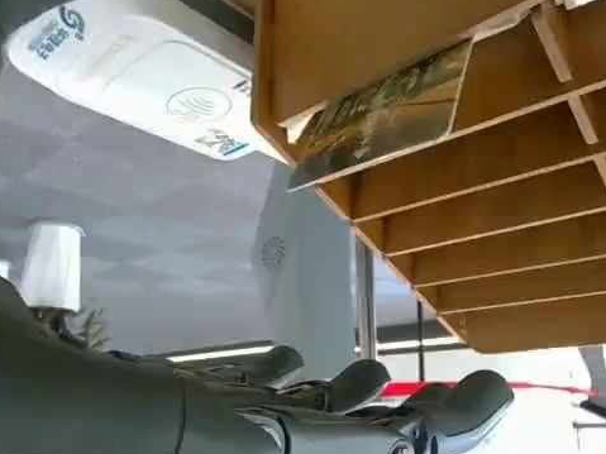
### Compute the depth of the spot at (409,245) in camera coordinates. Report lengths in m.
By my estimate, the spot at (409,245) is 0.239 m from the camera.

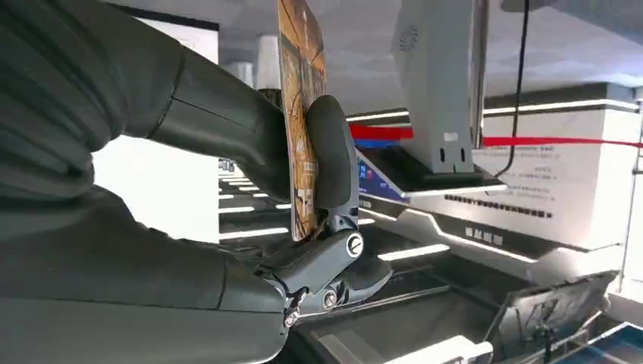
### Compute the depth of the spot at (462,138) in camera coordinates. Report lengths in m.
By my estimate, the spot at (462,138) is 1.157 m from the camera.

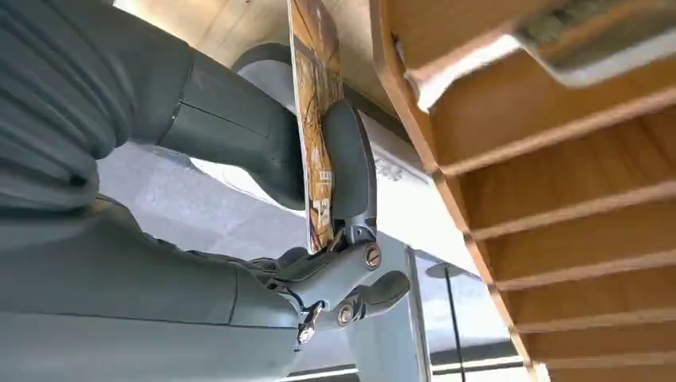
### Compute the depth of the spot at (378,349) in camera coordinates. Report lengths in m.
By my estimate, the spot at (378,349) is 1.168 m from the camera.

